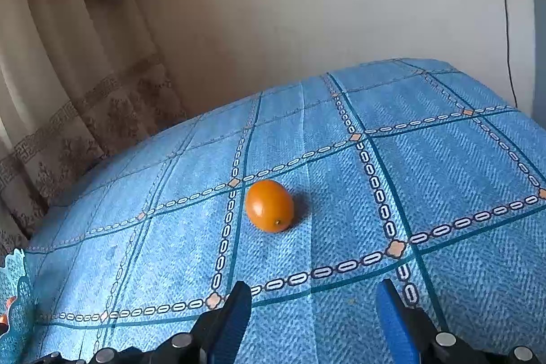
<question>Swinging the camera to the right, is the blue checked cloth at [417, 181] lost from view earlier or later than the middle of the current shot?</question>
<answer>Later.</answer>
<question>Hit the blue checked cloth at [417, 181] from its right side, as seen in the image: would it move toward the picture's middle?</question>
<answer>Yes.</answer>
